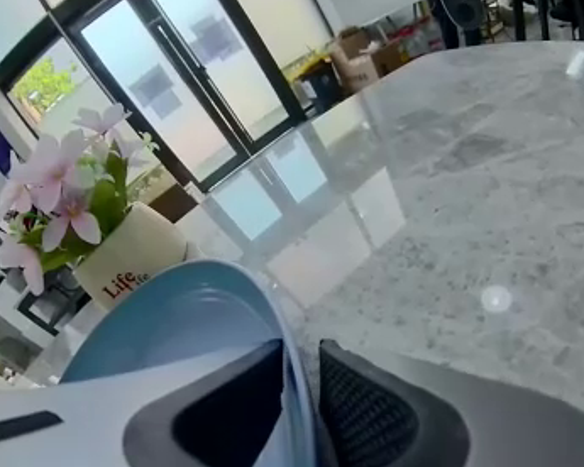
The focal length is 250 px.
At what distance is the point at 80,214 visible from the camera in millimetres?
181

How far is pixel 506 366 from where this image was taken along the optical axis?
0.229ft

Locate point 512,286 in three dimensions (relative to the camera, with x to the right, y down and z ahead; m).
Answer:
(0.092, 0.024, 0.086)

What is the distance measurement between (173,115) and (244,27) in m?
1.260

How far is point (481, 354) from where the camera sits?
0.256ft

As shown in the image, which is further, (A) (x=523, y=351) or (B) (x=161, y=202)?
(B) (x=161, y=202)

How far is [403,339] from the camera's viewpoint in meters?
0.101

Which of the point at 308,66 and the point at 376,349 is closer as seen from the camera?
the point at 376,349

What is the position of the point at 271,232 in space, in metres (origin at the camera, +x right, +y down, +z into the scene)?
(-0.017, -0.001, 0.216)

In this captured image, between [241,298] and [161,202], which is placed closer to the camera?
[241,298]

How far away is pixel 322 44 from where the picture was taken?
2.705 m

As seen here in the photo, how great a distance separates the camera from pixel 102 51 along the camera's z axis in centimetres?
194.2

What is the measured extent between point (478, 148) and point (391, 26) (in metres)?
3.220

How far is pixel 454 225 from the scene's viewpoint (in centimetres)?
12.3

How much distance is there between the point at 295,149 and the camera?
32.9 cm

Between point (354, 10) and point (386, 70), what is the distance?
1090 mm

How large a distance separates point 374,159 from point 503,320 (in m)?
0.162

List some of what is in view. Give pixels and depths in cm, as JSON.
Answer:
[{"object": "plate", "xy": [170, 305], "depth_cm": 17.9}]
